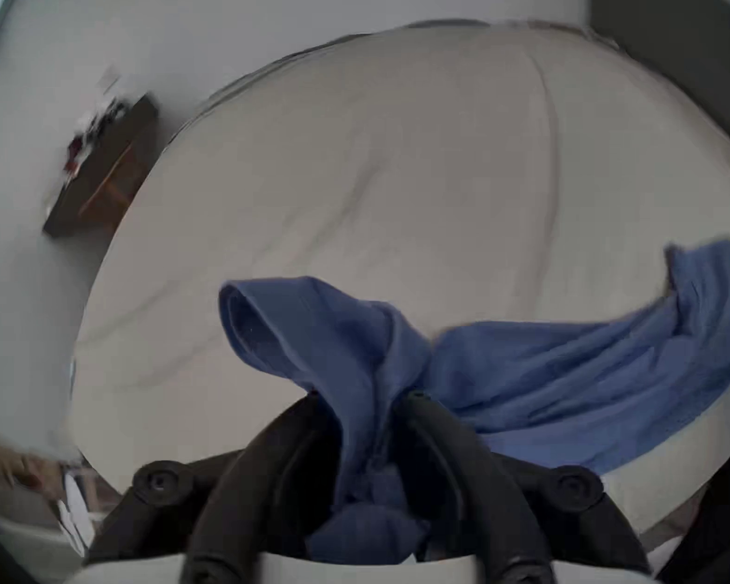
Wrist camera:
What's the depth to pixel column 527, row 238? In centimeters, please.
23.2 centimeters.
Estimate the real-world distance between pixel column 503, row 143 and pixel column 380, row 259. In centimeters, please.
23.8 centimeters.
From where the camera stands, is pixel column 503, row 143 or pixel column 504, row 331 closer?
Pixel column 504, row 331.
I need to know which is nearer the camera, pixel column 479, row 124 or pixel column 367, row 129.
Pixel column 479, row 124.
I'd like to know the distance between pixel column 479, row 124 and pixel column 504, row 331. In centimeters, please.
31.2 centimeters.
What's the camera's distance to pixel column 246, row 385? In centimeters, please.
27.0 centimeters.
